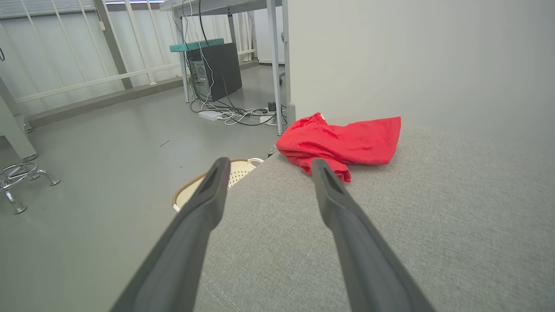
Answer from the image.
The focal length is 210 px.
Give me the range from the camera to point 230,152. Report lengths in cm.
about 118.2 centimeters
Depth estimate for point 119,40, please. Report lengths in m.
about 2.098 meters
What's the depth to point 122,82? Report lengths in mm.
about 2303 millimeters
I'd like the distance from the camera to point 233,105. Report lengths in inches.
about 69.3 inches
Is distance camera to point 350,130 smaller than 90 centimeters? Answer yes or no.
yes
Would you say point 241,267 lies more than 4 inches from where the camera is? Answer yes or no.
yes
